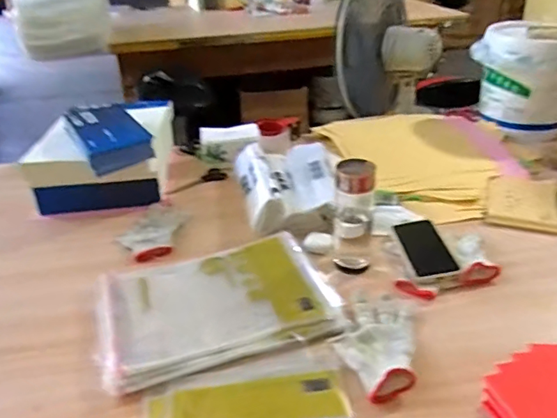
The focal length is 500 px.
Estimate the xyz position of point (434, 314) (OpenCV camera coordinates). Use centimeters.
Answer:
(23.3, 15.7, 74.9)

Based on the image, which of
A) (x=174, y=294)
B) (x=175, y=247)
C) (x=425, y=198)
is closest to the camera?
(x=174, y=294)

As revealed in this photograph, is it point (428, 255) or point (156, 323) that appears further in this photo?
point (428, 255)

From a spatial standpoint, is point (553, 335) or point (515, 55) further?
point (515, 55)

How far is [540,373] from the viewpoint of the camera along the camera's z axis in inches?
22.94

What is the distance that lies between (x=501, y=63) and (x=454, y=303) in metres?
0.727

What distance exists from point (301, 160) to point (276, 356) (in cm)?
53.8

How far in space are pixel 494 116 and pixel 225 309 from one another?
94.5 centimetres

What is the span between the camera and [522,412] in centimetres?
55.4

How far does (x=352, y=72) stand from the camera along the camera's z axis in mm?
1582

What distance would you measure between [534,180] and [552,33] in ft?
1.397

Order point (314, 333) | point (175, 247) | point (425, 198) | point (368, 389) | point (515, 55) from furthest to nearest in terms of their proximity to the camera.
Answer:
point (515, 55) > point (425, 198) > point (175, 247) > point (314, 333) > point (368, 389)

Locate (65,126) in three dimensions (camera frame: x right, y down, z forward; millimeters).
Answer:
(-476, -185, 1122)

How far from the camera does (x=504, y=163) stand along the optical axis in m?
1.142

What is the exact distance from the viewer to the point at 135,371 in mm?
657

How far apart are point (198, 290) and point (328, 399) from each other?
27.2 cm

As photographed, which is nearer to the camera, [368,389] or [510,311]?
[368,389]

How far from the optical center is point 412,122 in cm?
126.6

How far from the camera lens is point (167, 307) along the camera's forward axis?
754 millimetres

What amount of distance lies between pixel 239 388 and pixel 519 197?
0.724 meters

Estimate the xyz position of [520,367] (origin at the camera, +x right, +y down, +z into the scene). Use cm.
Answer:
(28.4, 18.5, 59.0)

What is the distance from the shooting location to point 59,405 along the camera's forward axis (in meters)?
0.627

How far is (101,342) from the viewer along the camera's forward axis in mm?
685
